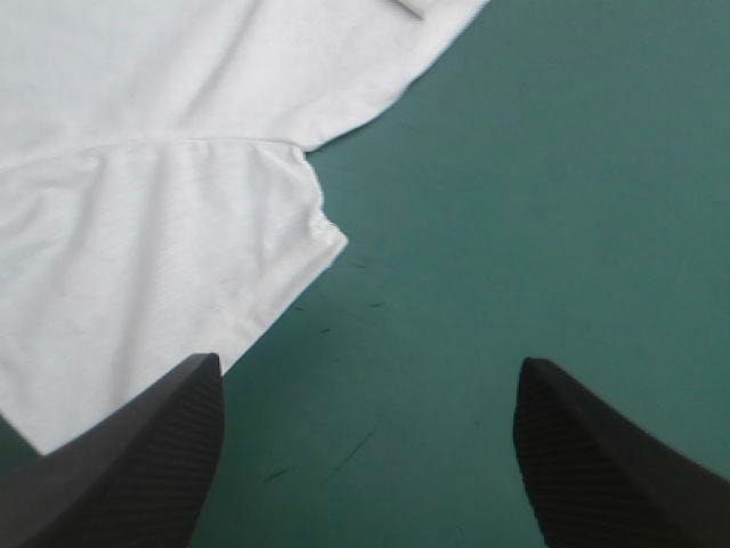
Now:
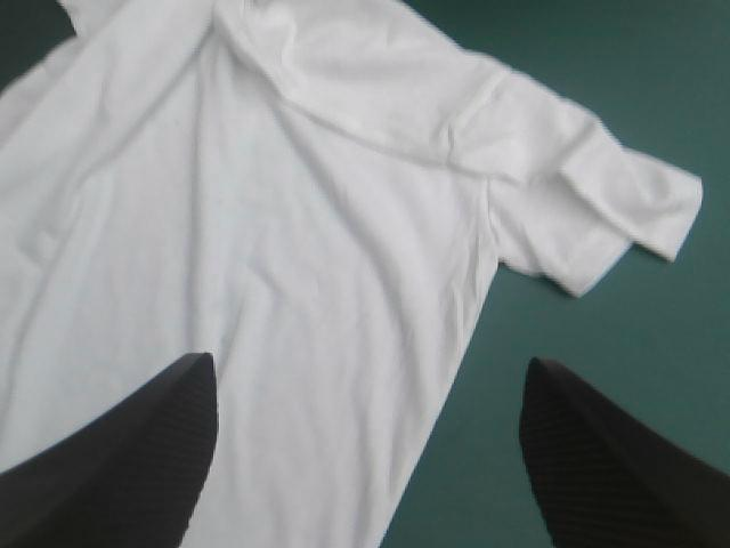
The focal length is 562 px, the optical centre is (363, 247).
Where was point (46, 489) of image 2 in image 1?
on the gripper
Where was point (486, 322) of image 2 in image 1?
out of view
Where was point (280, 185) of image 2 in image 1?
out of view
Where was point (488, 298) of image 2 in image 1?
out of view
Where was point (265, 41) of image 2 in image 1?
out of view
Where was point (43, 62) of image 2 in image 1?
out of view
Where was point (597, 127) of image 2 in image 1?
out of view
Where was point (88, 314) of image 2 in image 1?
out of view
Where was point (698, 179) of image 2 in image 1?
out of view
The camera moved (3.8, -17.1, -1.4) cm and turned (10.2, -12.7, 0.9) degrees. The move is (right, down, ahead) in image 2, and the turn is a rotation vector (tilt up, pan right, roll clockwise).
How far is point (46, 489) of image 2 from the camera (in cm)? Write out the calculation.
In image 1: it moves with the camera, so can't triangulate
Depth by eye ≈ 7.0 cm
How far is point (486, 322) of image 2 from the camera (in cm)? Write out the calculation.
In image 1: out of view, so can't triangulate
Depth by eye ≈ 35.8 cm
